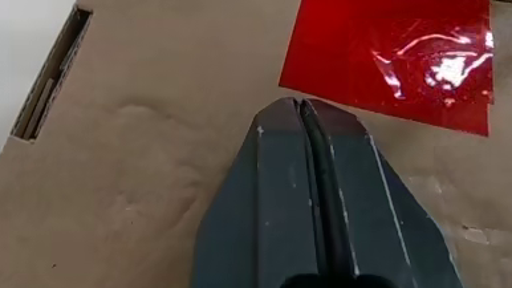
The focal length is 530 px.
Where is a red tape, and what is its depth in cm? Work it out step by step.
Location: (395, 43)
Opposite edges: (296, 15), (493, 57)
Span in pixels = sqrt((493 - 296)^2 + (57 - 15)^2) = 201 px
Physical span: about 4.4 cm
Distance = focal length * physical span / span in pixels = 530 * 4.4 / 201 = 11.6 cm
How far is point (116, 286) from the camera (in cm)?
8.5
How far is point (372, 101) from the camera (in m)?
0.11
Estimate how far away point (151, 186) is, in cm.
9.5
